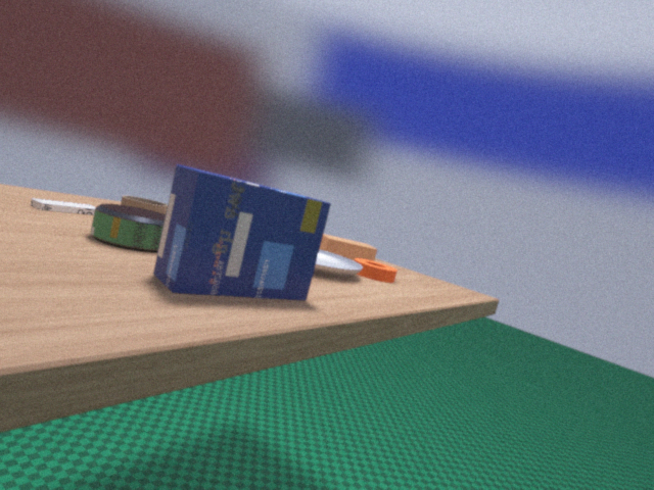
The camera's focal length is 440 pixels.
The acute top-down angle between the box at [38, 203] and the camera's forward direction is 30 degrees.
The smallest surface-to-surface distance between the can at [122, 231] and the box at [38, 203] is 104 mm.
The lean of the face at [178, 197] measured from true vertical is 0 degrees.
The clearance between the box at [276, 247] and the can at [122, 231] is 79 mm.
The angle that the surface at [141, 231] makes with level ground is 90 degrees.
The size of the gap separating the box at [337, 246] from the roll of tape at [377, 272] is 103 mm.
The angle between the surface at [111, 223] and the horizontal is 90 degrees.
